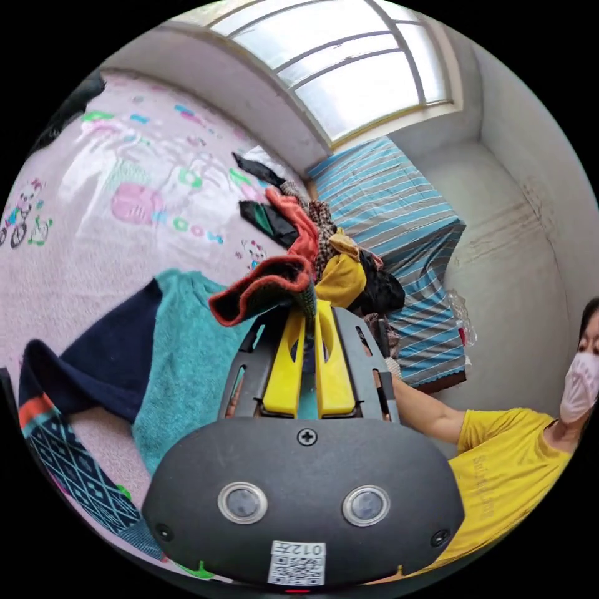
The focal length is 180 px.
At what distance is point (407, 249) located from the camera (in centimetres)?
107.7

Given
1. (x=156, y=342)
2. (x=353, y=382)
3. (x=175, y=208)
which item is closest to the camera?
(x=353, y=382)

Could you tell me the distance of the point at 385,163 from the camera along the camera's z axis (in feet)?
3.665

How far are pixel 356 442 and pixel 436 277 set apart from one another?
4.652 feet

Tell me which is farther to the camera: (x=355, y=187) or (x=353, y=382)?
(x=355, y=187)

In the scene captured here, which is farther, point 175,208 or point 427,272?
point 427,272

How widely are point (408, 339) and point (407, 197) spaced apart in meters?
1.064

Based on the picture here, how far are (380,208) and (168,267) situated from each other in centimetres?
137.0

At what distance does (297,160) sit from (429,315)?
1.829 metres

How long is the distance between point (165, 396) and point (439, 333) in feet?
4.694

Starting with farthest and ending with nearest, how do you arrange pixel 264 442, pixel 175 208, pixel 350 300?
pixel 350 300 > pixel 175 208 > pixel 264 442

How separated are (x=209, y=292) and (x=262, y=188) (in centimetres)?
69.2

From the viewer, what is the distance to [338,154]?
1.335m

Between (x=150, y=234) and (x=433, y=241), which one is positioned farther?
(x=433, y=241)

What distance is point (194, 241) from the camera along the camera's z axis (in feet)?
1.186

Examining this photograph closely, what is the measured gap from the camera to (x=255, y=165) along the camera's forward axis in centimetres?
74.4

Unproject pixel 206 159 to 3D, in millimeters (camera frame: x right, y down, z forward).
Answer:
(-375, -578, 491)

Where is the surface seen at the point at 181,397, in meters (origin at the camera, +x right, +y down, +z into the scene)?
(-0.193, 0.150, 0.220)

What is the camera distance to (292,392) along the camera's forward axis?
6.7 centimetres

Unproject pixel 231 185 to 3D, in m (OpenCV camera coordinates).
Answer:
(-0.275, -0.471, 0.568)

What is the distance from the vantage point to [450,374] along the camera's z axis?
3.043 ft

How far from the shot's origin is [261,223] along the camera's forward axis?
0.619 metres

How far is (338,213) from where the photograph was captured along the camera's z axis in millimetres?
1285
